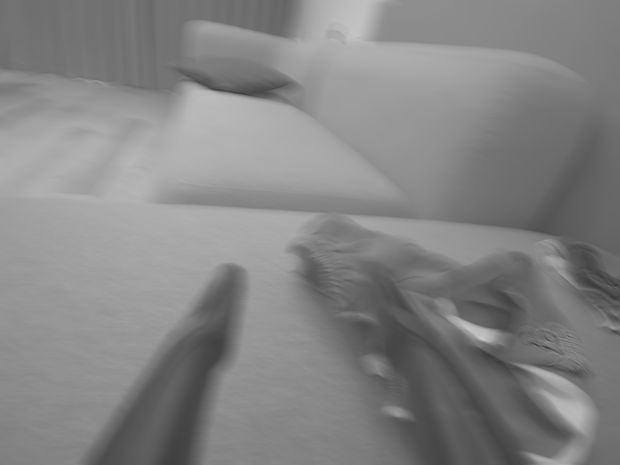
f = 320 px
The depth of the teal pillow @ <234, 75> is 1544 mm.
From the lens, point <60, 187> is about 1115 mm away.
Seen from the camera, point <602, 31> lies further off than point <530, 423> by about 498 mm.
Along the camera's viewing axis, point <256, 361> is 219 mm out.
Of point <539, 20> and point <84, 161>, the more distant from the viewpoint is point <84, 161>.
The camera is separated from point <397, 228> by 486 mm.
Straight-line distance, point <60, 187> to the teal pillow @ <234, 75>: 915 mm.
